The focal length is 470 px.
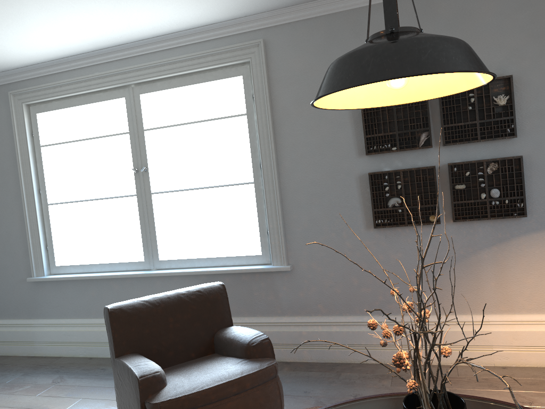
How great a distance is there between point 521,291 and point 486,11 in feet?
6.31

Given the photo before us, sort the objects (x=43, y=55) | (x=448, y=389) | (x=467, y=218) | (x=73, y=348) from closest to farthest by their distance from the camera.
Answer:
(x=448, y=389), (x=467, y=218), (x=43, y=55), (x=73, y=348)

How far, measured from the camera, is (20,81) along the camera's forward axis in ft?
14.7

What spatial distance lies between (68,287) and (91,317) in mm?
367

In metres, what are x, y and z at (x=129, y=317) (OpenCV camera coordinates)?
(-0.88, 0.71, 2.90)

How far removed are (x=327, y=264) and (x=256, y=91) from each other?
147 centimetres

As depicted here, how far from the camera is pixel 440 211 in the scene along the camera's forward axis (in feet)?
11.1

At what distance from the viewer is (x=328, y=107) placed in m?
1.50

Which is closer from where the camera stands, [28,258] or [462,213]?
[462,213]

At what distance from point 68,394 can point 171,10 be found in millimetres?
2966

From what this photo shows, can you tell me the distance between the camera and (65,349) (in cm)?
449

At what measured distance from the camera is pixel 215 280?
3.99 meters

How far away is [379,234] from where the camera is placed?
353 centimetres

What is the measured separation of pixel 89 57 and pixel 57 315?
7.97 ft

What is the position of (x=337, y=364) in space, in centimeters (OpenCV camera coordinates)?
(50, 125, 363)

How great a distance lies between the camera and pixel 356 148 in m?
3.54

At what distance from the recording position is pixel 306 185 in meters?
3.68

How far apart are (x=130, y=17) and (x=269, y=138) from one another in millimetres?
1343

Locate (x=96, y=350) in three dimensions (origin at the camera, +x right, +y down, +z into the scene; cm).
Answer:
(-164, 138, 438)

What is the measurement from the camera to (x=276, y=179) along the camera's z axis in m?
3.71

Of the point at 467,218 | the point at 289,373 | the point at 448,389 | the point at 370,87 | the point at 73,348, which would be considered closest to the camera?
the point at 370,87

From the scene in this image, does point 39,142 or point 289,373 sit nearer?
point 289,373
